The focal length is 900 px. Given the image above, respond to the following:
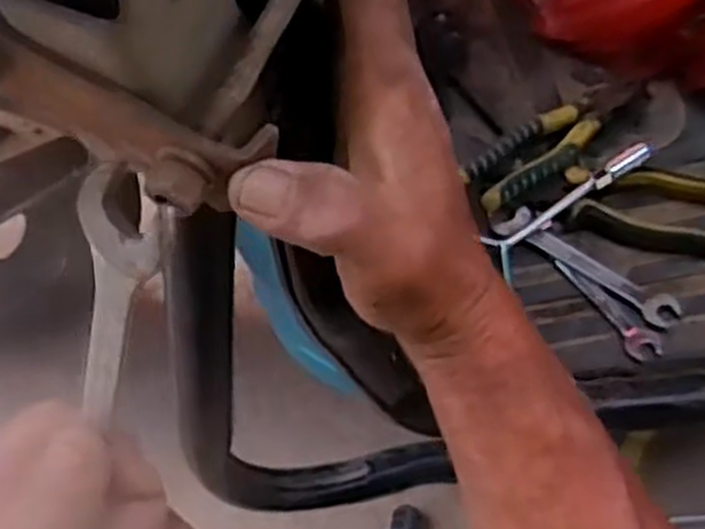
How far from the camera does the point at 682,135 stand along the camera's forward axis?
29.58 inches

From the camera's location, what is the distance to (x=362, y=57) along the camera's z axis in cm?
29.4

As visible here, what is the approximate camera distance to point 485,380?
0.324 meters

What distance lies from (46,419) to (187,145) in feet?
0.403

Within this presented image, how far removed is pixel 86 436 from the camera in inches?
12.14

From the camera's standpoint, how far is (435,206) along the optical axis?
29.1 centimetres

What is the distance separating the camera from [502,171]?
0.738 meters

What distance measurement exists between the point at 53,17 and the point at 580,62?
63.7cm

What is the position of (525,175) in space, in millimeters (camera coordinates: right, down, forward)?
(136, -70, 699)

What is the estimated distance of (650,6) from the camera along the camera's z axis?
2.392ft

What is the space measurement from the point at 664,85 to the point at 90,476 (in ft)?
2.064

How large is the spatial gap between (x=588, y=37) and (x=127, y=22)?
0.623 meters

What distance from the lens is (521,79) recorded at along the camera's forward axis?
0.799m

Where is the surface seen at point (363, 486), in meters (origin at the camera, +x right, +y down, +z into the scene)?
(0.007, 0.143, 0.589)

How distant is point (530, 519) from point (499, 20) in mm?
611

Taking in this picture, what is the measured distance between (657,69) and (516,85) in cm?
11.9

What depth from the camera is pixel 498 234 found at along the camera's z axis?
2.276ft

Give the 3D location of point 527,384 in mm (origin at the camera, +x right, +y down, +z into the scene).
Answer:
(62, 42, 320)
